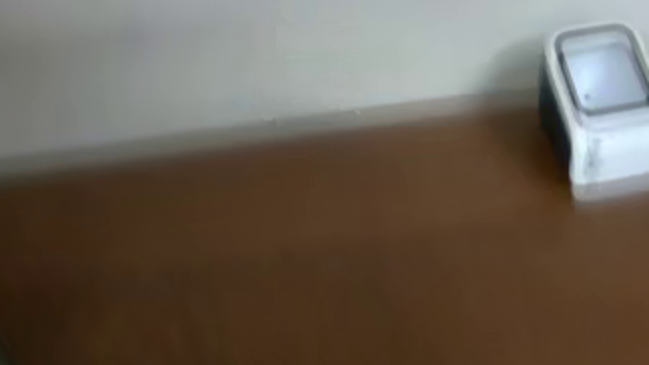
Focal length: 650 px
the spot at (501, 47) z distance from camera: 24.6 inches
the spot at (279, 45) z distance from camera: 24.1 inches
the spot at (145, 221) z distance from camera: 24.9 inches
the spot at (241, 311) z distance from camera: 21.3 inches
